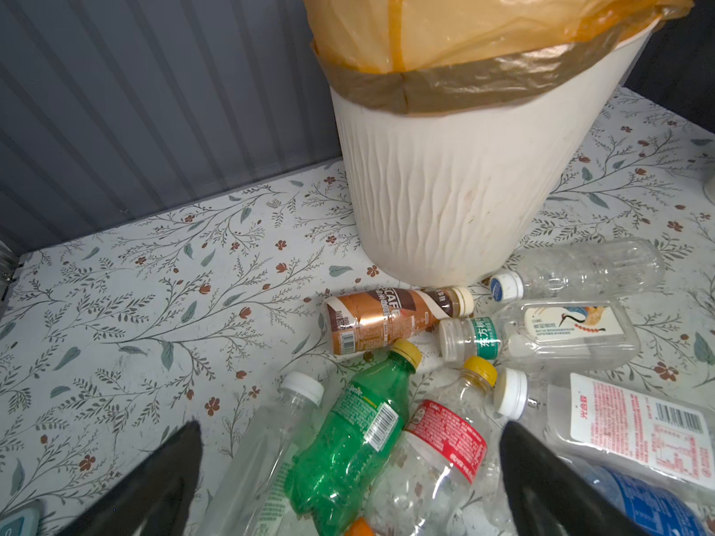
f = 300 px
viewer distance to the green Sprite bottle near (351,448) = 23.6 cm
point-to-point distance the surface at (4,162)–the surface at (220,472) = 49.5 cm
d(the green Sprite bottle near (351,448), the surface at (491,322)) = 17.0 cm
